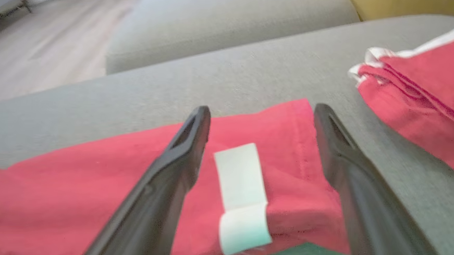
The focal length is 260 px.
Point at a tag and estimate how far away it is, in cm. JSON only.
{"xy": [240, 186], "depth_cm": 14.4}
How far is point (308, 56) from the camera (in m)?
0.31
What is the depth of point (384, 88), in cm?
19.1
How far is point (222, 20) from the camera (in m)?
0.52
